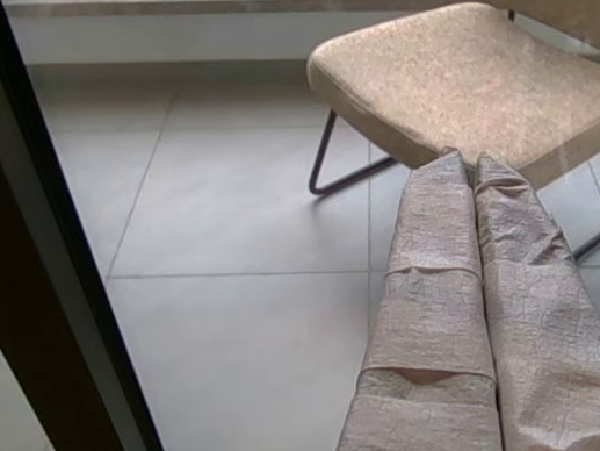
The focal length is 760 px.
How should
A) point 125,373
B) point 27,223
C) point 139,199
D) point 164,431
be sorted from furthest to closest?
point 139,199 → point 164,431 → point 125,373 → point 27,223

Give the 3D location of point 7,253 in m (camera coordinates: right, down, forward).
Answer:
(-0.258, 0.027, 0.719)

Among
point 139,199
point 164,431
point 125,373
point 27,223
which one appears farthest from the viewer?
point 139,199

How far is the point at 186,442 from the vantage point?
1.432 metres

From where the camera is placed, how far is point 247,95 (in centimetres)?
226.2

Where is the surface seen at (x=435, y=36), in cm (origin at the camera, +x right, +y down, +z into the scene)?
(31.4, -42.5, 168.9)

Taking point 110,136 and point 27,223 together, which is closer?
point 27,223

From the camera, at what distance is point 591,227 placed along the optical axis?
171.9 centimetres

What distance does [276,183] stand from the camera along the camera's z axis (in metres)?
1.968

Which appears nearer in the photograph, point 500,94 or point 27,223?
point 27,223

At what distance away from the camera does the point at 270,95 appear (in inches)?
88.71

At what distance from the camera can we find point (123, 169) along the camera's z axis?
206.8 cm

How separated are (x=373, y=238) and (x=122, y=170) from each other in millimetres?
712

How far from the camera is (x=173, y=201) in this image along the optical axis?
6.416 feet

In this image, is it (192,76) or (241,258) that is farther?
(192,76)

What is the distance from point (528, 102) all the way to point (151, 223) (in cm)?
95.2

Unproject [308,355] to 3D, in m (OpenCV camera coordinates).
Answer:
(0.024, 0.268, 1.550)

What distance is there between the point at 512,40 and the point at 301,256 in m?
0.699

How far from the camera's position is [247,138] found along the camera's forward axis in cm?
211.9

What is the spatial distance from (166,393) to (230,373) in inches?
4.99

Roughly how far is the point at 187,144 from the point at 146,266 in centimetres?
45.9

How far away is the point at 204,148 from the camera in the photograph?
6.914 feet

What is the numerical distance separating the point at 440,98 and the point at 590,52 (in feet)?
1.328
